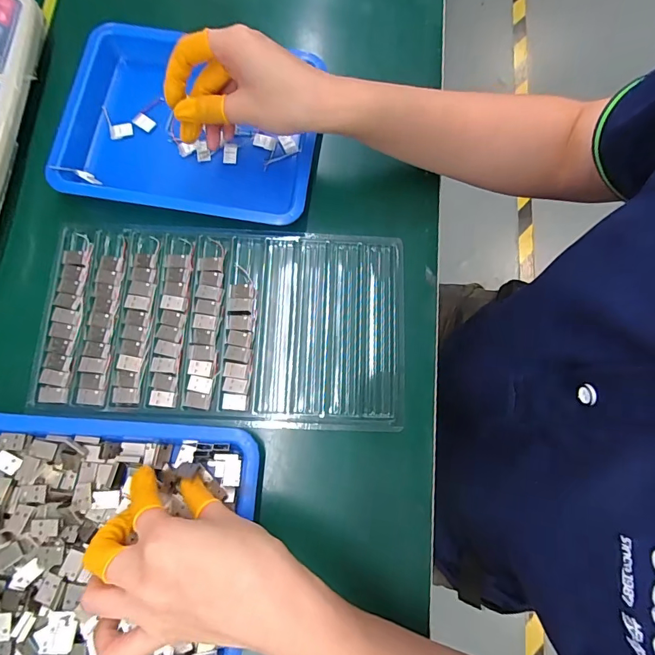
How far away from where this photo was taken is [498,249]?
45.83 inches

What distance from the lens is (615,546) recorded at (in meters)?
0.182

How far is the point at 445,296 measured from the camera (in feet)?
1.837

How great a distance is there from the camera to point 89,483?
1.000 feet

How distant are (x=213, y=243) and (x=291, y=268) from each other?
0.070 metres

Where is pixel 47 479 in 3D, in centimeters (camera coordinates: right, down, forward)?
(-20.4, 11.1, 30.5)

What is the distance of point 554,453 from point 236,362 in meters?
0.228

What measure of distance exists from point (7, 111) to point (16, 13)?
95 mm

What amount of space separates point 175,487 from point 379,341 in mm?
194

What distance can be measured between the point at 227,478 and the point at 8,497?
15.4 centimetres

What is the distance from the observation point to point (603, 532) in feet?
0.613

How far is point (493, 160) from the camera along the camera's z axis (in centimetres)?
34.4

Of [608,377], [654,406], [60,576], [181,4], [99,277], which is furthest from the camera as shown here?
[181,4]

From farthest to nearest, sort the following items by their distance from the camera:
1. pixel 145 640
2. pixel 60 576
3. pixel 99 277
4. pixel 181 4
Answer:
pixel 181 4, pixel 99 277, pixel 60 576, pixel 145 640

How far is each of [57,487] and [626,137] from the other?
464 millimetres

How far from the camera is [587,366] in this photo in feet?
0.696

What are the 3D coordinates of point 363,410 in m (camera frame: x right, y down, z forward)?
(0.029, 0.067, 0.335)

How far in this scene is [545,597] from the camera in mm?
227

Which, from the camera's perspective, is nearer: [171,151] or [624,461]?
[624,461]

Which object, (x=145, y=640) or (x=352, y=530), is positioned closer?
(x=145, y=640)

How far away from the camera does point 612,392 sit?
0.642 feet

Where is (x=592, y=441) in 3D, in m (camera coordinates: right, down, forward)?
(0.127, 0.055, 0.201)

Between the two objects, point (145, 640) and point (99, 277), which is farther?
point (99, 277)
